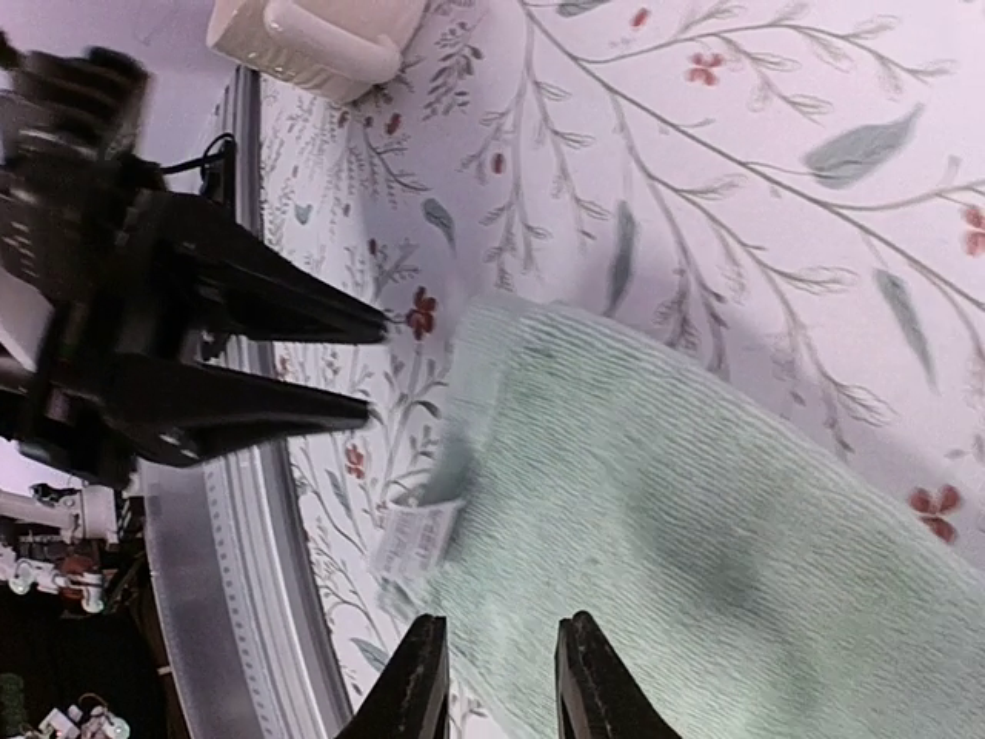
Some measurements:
**Does the left side of the frame lie nearer to the pale sage-green terry hand towel at (774, 601) than the right side does?**
no

**Which way must the camera pan, right or left, for the pale sage-green terry hand towel at (774, 601) to leave the frame without ever passing the middle?**
left

